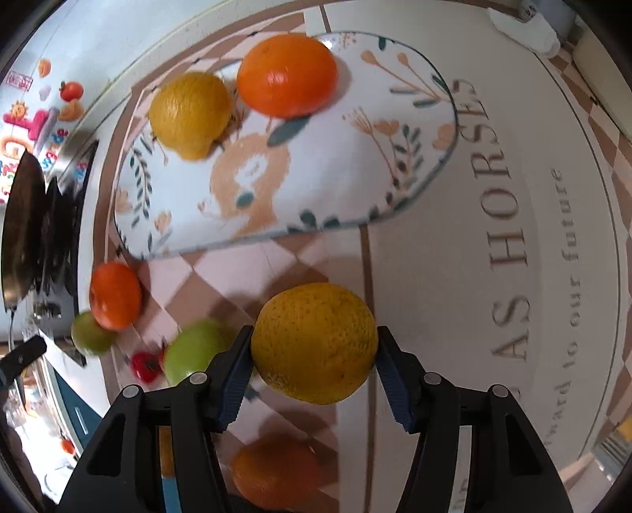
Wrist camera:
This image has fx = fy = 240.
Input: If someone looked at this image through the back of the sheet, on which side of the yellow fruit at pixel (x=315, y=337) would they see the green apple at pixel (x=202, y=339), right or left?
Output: right
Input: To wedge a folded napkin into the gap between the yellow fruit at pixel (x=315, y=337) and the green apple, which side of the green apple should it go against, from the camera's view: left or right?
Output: right
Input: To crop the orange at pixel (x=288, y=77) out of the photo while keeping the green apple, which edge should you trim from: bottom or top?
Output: top
